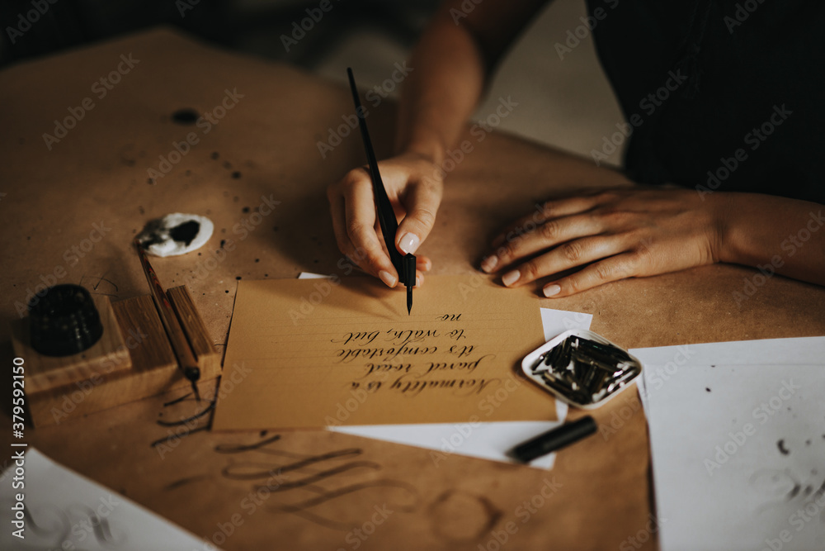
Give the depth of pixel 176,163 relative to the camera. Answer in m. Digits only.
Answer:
0.658
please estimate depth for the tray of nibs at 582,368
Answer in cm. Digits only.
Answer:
46.0
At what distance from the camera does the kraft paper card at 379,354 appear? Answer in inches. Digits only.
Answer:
18.7
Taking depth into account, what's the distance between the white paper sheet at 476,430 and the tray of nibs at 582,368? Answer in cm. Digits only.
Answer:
8.3
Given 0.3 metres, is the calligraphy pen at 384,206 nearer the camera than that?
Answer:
No
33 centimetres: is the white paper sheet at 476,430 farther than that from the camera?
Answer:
Yes
